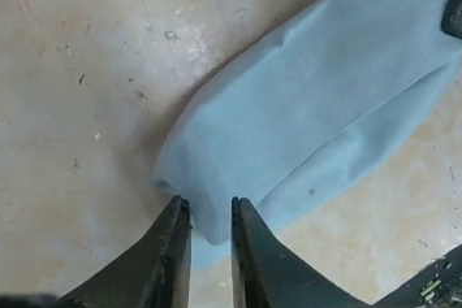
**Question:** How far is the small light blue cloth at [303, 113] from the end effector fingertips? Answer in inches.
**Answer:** 1.9 inches

